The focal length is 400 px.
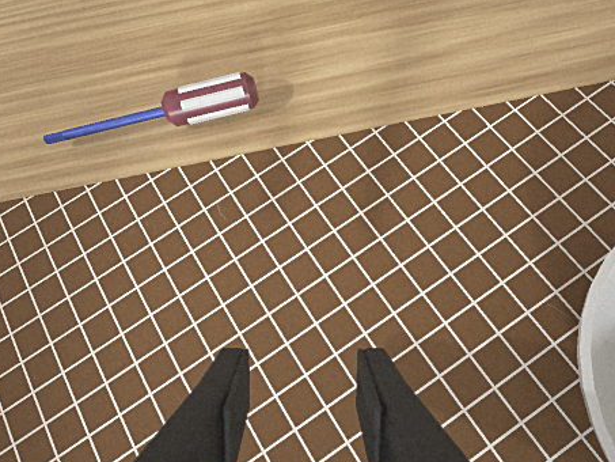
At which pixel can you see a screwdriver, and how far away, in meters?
(182, 106), 0.184 meters

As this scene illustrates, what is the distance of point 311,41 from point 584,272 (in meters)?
0.165

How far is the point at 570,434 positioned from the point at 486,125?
128 mm

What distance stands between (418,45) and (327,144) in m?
0.070

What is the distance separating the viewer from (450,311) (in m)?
0.160

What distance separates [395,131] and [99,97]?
154mm

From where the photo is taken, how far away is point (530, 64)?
0.189m

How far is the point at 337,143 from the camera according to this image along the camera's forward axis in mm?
188

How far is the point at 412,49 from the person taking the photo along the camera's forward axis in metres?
0.199

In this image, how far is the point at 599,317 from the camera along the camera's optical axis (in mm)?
138

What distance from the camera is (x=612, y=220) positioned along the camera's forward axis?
0.163 metres

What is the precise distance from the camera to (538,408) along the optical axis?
146mm

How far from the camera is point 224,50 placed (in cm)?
21.2

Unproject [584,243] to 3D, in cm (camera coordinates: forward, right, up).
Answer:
(16.2, 11.3, -0.5)

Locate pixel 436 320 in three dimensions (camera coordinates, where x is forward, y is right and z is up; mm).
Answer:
(159, 52, -36)
